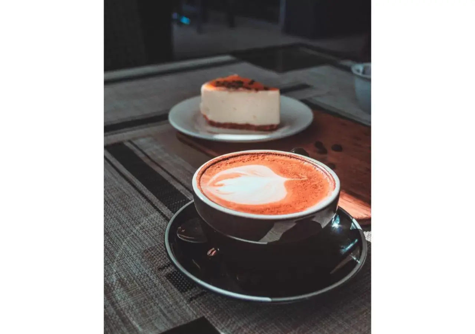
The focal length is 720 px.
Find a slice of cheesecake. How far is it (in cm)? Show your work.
Pixel: (240, 104)
Opposite edges: (201, 97), (279, 110)
Size in the image = sqrt((279 - 201)**2 + (110 - 97)**2) = 79 px
True size ~ 9.7 cm
Depth = focal length * true size / size in the image = 720 * 9.7 / 79 = 88.4 cm
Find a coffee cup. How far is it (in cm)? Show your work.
Pixel: (265, 205)
Opposite edges: (195, 206), (337, 201)
Size in the image = sqrt((337 - 195)**2 + (206 - 201)**2) = 142 px
True size ~ 11.1 cm
Depth = focal length * true size / size in the image = 720 * 11.1 / 142 = 56.3 cm
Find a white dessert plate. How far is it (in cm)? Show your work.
Pixel: (203, 130)
Opposite edges: (171, 123), (312, 120)
Size in the image = sqrt((312 - 171)**2 + (123 - 120)**2) = 141 px
True size ~ 17.0 cm
Depth = focal length * true size / size in the image = 720 * 17.0 / 141 = 86.8 cm
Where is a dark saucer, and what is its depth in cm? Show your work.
Pixel: (270, 281)
Opposite edges: (170, 259), (361, 265)
Size in the image = sqrt((361 - 170)**2 + (265 - 259)**2) = 191 px
True size ~ 14.7 cm
Depth = focal length * true size / size in the image = 720 * 14.7 / 191 = 55.4 cm
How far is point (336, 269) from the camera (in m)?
0.556
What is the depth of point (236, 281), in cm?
54.6
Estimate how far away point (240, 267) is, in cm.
55.7
